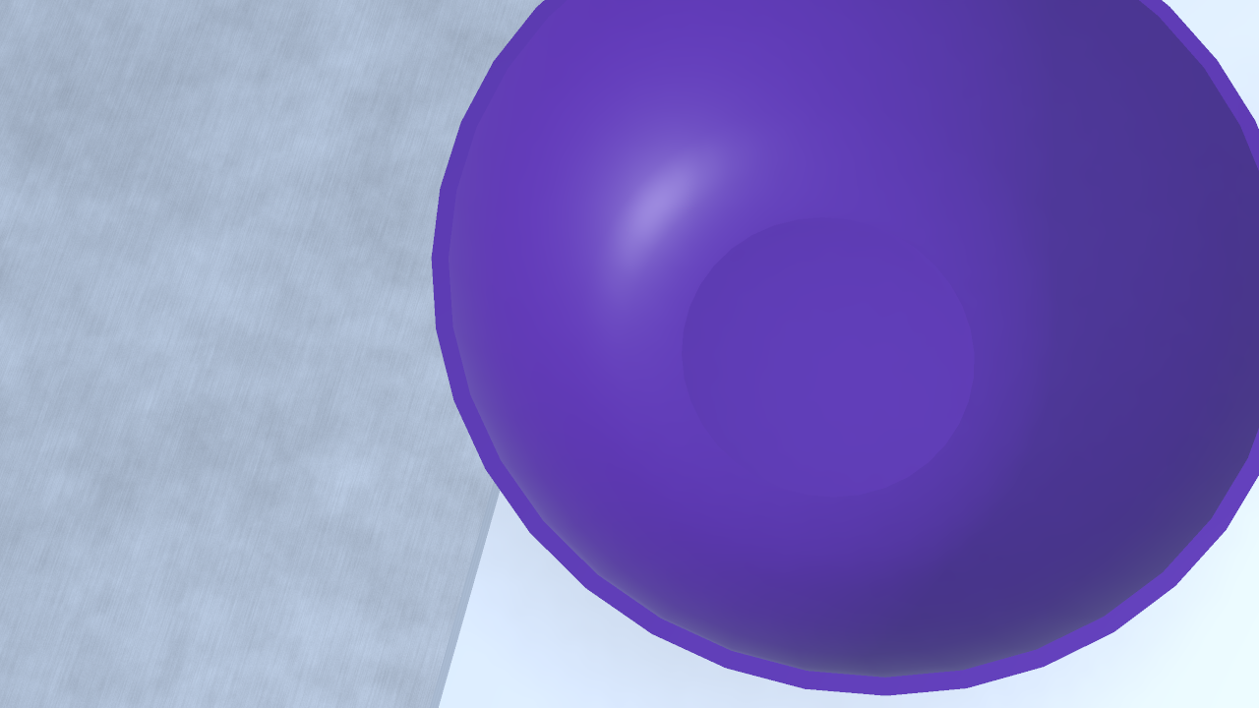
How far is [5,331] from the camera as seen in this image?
1298 mm

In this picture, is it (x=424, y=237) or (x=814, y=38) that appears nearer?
(x=814, y=38)

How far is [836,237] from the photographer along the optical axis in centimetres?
37.1

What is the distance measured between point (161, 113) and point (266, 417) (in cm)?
26.0

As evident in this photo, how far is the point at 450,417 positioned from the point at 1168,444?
3.221 ft

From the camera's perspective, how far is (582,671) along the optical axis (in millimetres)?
348

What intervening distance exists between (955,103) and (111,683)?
1.000 meters

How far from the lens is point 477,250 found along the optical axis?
0.325m

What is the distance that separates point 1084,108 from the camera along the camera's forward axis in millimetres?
348

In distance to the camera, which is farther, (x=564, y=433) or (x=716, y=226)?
(x=716, y=226)

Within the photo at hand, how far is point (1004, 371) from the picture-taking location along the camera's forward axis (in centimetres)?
36.1

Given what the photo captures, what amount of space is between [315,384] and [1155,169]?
39.58 inches

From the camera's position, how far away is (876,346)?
36.4cm

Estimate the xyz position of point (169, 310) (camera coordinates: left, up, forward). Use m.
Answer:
(0.341, 0.032, 1.304)

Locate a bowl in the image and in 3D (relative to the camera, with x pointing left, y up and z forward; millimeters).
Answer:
(860, 321), at (-48, 7, 366)

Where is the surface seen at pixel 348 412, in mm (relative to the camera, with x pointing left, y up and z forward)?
(205, -43, 1282)

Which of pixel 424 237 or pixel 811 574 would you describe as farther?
pixel 424 237

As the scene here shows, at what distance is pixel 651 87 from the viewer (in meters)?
0.355
